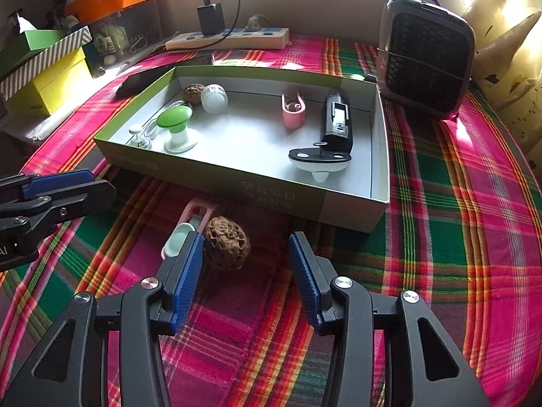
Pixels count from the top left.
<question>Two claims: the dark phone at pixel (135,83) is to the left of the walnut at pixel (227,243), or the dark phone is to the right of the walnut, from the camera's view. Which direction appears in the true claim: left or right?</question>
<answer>left</answer>
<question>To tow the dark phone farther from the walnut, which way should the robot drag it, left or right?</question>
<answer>left</answer>
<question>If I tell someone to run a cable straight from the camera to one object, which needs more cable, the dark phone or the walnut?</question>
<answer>the dark phone</answer>
